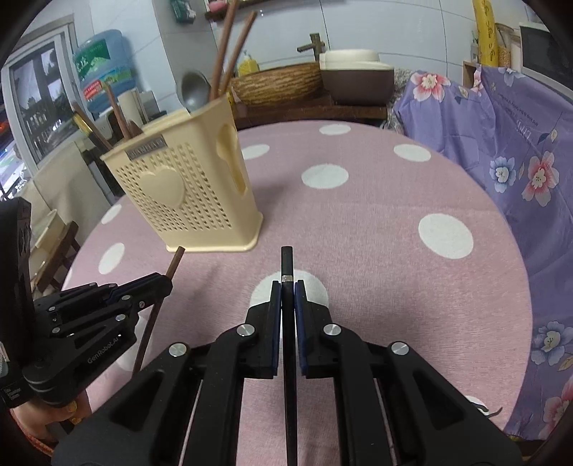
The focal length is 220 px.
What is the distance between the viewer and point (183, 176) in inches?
6.84

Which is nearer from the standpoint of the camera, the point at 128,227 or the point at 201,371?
the point at 201,371

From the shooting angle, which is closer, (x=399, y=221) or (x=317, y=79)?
(x=399, y=221)

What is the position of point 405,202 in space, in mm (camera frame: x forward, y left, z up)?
(247, -149, 36)

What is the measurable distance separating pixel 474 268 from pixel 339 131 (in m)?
0.39

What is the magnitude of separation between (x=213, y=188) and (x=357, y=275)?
152 millimetres

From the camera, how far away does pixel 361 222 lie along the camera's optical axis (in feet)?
0.78

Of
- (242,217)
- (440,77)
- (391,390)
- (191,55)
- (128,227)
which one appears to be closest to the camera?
(391,390)

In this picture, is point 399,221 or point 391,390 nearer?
point 391,390

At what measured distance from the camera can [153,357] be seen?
0.16 metres

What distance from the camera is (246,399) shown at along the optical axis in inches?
5.16

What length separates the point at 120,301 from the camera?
114 mm

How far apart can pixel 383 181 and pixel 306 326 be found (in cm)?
26.5

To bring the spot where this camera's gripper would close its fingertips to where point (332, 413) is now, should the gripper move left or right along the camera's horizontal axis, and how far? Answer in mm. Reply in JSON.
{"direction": "right", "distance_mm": 31}

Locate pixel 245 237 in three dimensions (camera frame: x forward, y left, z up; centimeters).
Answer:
(23.5, 4.4, -0.6)

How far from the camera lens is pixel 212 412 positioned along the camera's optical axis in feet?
0.12

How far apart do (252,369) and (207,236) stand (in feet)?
0.64

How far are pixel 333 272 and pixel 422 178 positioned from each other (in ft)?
0.68

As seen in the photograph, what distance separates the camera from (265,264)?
22.4 centimetres

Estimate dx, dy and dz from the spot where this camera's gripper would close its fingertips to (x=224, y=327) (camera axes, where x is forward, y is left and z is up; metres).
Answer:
(0.051, 0.058, -0.051)

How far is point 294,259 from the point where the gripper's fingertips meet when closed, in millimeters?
92

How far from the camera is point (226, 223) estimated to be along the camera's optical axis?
0.22 meters

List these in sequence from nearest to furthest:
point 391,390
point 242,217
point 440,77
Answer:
point 391,390, point 242,217, point 440,77

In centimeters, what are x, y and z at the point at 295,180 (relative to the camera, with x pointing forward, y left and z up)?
(32.5, -1.2, 7.7)

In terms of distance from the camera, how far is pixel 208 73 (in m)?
0.85

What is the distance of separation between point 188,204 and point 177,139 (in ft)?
0.23

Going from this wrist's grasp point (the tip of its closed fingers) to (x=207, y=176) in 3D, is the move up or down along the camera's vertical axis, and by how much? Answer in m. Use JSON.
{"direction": "up", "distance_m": 0.083}
